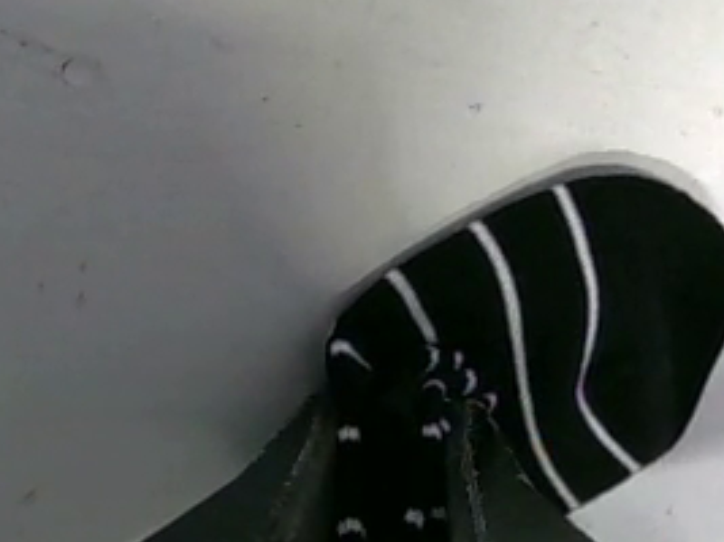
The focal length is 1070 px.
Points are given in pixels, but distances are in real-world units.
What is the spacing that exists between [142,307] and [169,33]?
0.033m

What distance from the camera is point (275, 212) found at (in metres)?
0.127

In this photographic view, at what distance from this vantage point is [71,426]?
12.8 cm

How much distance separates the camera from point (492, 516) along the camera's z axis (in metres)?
0.098

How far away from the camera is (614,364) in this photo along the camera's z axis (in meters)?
0.172

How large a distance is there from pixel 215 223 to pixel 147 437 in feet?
0.102

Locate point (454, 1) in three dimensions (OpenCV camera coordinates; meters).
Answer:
(0.011, -0.031, 0.124)

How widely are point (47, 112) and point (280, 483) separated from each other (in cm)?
4.3

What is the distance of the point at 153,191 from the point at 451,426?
0.048 metres

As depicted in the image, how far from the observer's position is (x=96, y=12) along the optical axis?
102 millimetres

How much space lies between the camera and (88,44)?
103 mm

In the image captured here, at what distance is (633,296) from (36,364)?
9.2cm

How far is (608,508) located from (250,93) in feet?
0.459

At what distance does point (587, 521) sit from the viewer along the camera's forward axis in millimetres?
217

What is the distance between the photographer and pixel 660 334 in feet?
0.575

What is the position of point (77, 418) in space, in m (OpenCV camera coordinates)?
(-0.033, 0.018, 0.128)

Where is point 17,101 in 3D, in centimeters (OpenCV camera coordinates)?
(-3.2, -1.6, 10.3)

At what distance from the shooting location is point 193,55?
11.0 centimetres
